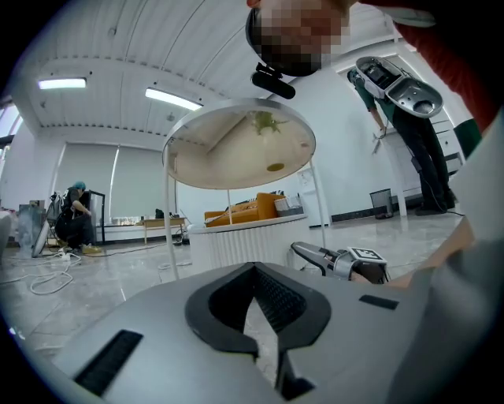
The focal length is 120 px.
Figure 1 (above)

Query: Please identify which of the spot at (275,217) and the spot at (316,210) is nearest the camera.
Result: the spot at (316,210)
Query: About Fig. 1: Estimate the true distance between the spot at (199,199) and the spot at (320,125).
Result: about 3.41 m
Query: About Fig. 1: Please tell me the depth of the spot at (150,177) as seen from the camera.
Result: about 2.64 m
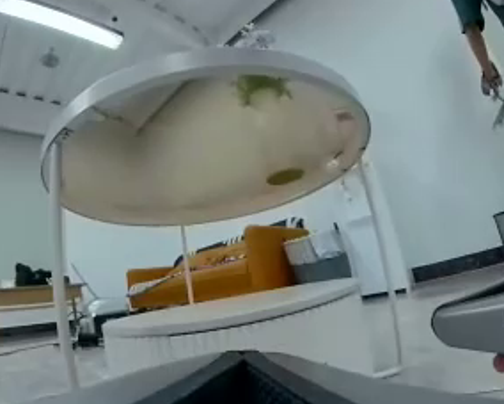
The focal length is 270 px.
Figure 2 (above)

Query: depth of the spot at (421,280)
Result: about 1.45 m
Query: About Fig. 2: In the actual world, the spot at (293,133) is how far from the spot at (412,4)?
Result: about 2.12 m
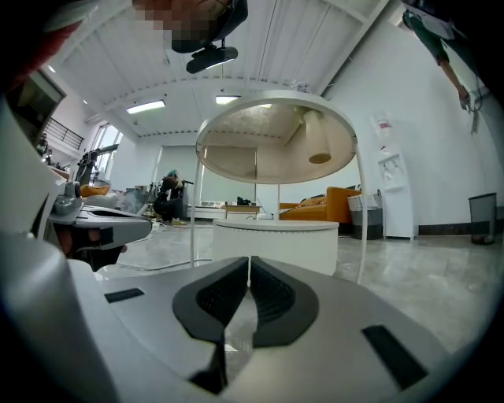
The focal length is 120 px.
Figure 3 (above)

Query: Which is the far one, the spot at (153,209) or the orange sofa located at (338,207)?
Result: the spot at (153,209)
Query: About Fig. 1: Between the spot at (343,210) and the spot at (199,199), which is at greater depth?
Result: the spot at (199,199)
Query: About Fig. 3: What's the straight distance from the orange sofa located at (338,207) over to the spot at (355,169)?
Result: about 0.78 m
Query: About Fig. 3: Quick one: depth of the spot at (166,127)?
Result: about 3.22 m
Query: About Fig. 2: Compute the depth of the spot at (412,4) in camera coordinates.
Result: about 1.58 m
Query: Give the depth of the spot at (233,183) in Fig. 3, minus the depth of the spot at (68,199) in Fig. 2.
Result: 3.36 m
